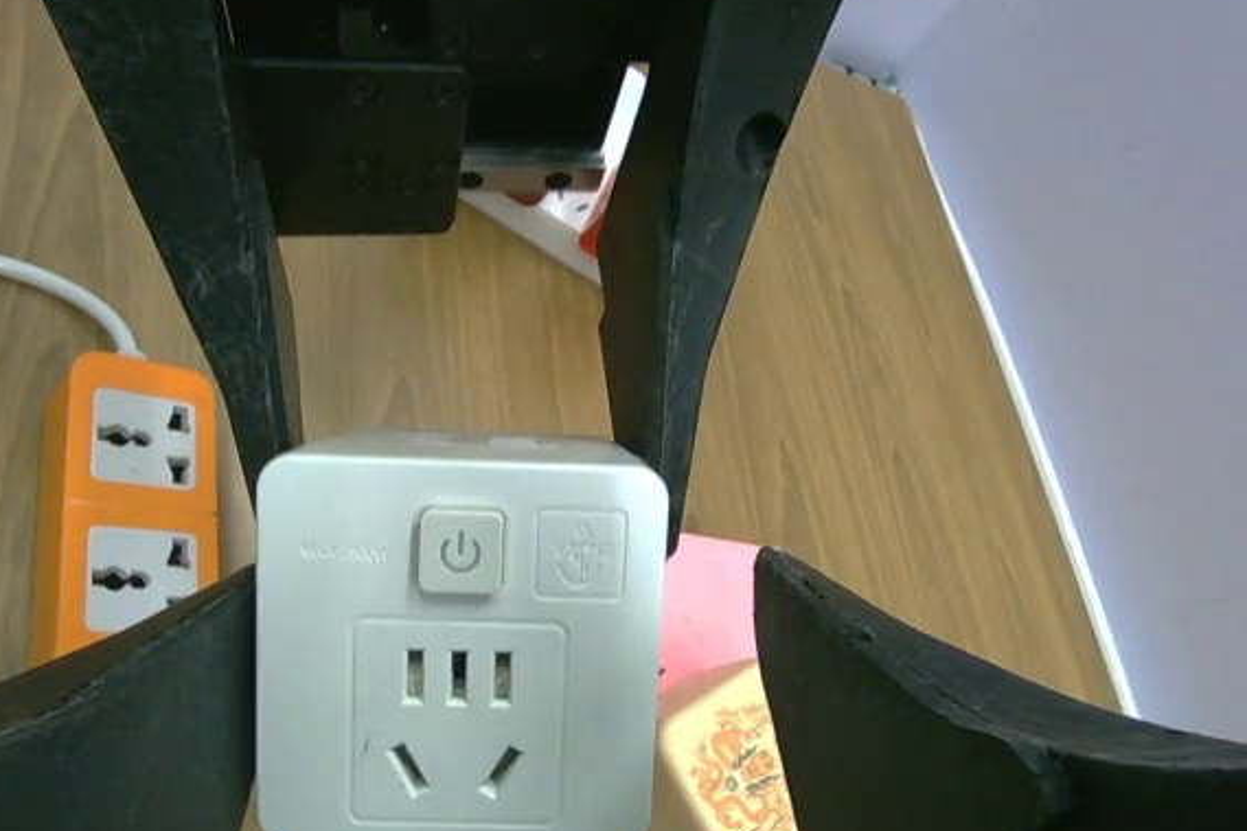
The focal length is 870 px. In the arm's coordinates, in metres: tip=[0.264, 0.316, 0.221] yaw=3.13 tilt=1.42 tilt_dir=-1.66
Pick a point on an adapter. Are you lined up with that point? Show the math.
Adapter: pixel (461, 584)
Spot straight below the gripper: (519, 576)
Error right in the image ≈ -0.019 m
Error up in the image ≈ -0.011 m
Image right, in the arm's axes = (cos(yaw), sin(yaw)) = (cos(3.13), sin(3.13)) = (-1.000, 0.012)
Image up, in the arm's axes = (-sin(yaw), cos(yaw)) = (-0.012, -1.000)
Move = error right × image right + error up × image up = -0.019 × (-1.000, 0.012) + (-0.011) × (-0.012, -1.000) = (0.019, 0.011) m
Goal = tip + move = (0.264, 0.316) + (0.019, 0.011) = (0.283, 0.327) m
Distance to move = √(0.019² + 0.011²) = 0.022 m
Lined up (within 0.02 m)? 0.022 ≥ 0.02, so no
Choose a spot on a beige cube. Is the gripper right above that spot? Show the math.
Beige cube: pixel (724, 818)
Spot straight below the gripper: (519, 576)
Error right in the image ≈ 0.125 m
Error up in the image ≈ -0.018 m
Image right, in the arm's axes = (cos(yaw), sin(yaw)) = (cos(3.13), sin(3.13)) = (-1.000, 0.012)
Image up, in the arm's axes = (-sin(yaw), cos(yaw)) = (-0.012, -1.000)
Move = error right × image right + error up × image up = 0.125 × (-1.000, 0.012) + (-0.018) × (-0.012, -1.000) = (-0.125, 0.019) m
Goal = tip + move = (0.264, 0.316) + (-0.125, 0.019) = (0.139, 0.335) m
Distance to move = √((-0.125)² + 0.019²) = 0.126 m
Lined up (within 0.02 m)? 0.126 ≥ 0.02, so no
